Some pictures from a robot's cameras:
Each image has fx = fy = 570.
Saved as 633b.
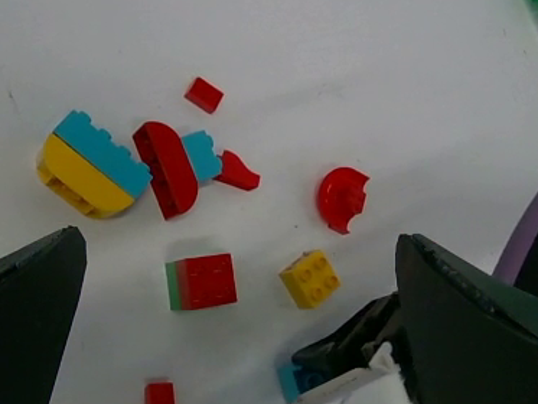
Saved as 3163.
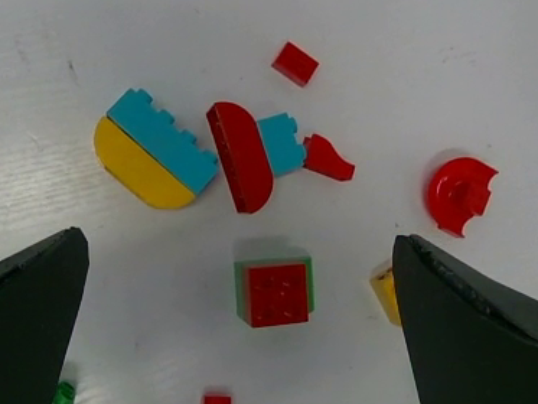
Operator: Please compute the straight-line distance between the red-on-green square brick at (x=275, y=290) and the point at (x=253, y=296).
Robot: 1.2 cm
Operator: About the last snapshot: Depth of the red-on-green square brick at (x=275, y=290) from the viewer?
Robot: 30.5 cm
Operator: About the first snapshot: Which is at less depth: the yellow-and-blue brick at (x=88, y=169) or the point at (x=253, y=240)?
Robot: the yellow-and-blue brick at (x=88, y=169)
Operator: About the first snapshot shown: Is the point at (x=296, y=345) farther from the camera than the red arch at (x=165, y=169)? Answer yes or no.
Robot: yes
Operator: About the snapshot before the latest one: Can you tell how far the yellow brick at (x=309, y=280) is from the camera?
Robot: 41.1 cm
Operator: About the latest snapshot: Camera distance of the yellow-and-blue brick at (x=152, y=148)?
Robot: 29.3 cm
